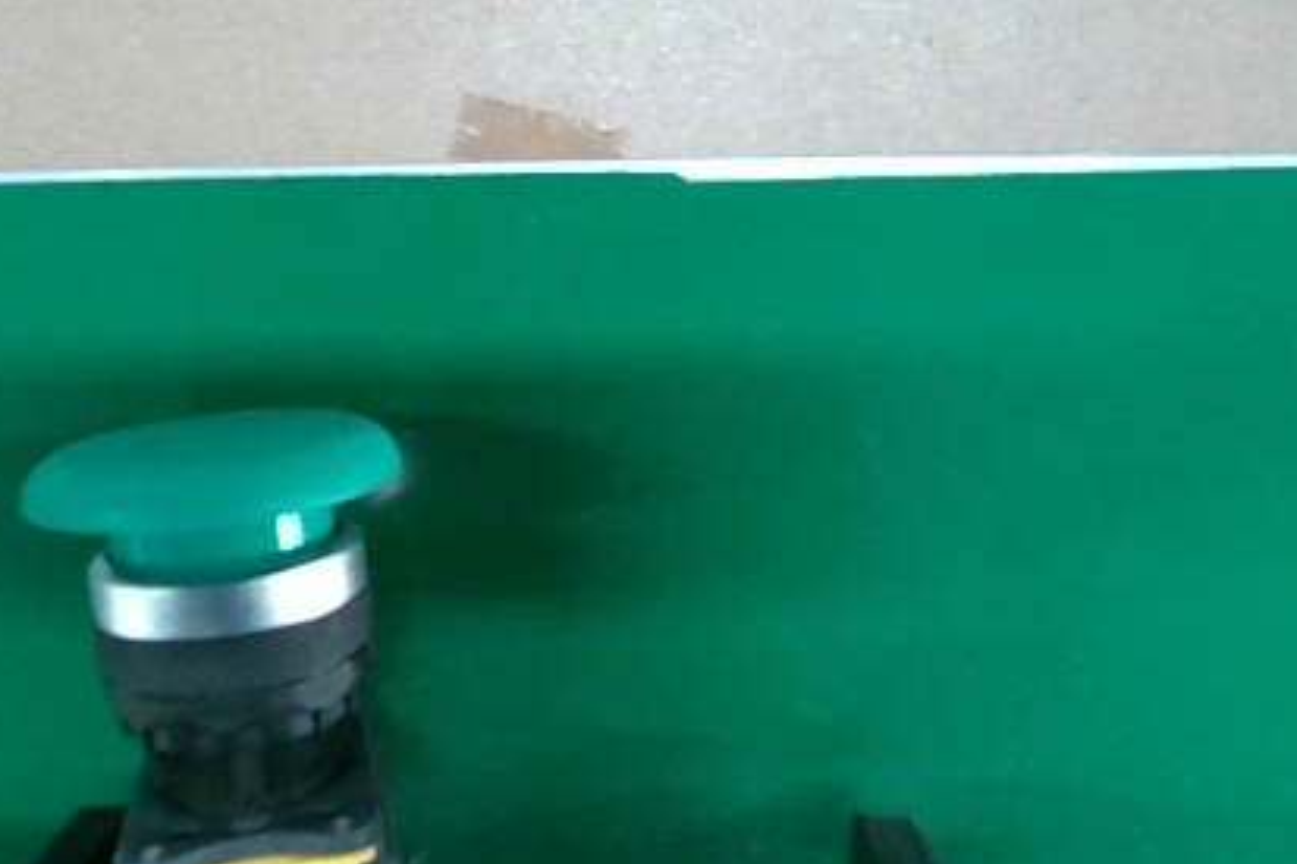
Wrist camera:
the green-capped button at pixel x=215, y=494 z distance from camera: 12.6 cm
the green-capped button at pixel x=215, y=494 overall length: 3.8 cm
